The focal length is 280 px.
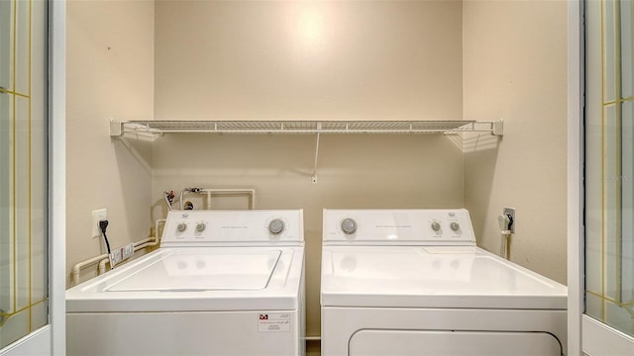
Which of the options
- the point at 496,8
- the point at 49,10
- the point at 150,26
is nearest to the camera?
the point at 49,10

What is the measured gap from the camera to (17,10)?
1.96 feet

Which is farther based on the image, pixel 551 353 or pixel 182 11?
pixel 182 11

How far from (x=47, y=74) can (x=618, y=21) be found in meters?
1.34

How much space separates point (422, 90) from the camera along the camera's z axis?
187cm

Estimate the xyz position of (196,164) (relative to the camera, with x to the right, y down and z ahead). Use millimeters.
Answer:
(-797, -89, 1861)

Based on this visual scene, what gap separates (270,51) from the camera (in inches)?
73.1

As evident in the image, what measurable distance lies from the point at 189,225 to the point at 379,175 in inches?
47.5

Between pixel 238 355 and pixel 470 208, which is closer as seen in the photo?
pixel 238 355

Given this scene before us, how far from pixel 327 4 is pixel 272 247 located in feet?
5.24

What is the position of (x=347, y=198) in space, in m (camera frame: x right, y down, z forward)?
(0.20, 0.14, 1.90)

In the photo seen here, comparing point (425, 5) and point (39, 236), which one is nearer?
point (39, 236)

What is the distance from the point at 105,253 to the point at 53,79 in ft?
3.54

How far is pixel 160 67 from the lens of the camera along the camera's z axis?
1842 mm

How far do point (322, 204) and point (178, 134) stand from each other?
1.06 metres

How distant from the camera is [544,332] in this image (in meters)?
0.85

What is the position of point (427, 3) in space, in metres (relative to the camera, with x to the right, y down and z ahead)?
(0.73, -1.16, 1.86)

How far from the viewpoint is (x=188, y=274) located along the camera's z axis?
1057 mm

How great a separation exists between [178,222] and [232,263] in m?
0.54

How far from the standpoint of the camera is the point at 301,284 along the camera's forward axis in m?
1.10

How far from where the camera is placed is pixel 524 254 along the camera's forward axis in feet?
4.35

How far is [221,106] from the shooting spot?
1858 millimetres

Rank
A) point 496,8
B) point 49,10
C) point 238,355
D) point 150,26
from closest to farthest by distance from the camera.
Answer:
1. point 49,10
2. point 238,355
3. point 496,8
4. point 150,26
